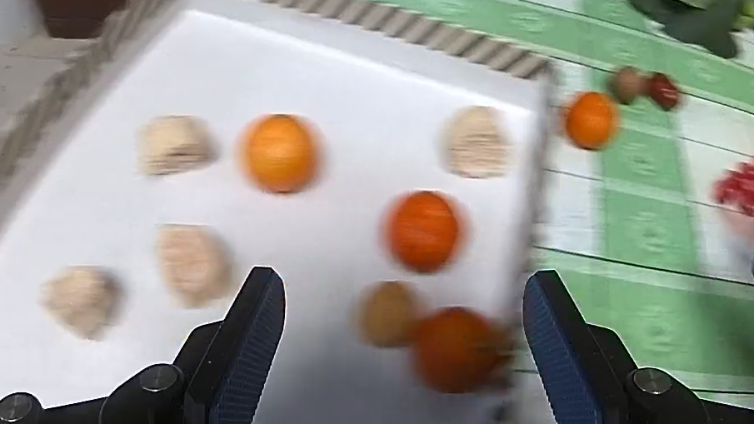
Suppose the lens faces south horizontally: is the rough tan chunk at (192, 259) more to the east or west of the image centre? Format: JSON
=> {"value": "east"}
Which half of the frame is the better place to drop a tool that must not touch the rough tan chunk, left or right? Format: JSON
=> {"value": "right"}
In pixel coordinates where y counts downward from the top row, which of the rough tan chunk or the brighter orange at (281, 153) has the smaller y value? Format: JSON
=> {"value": "the brighter orange"}
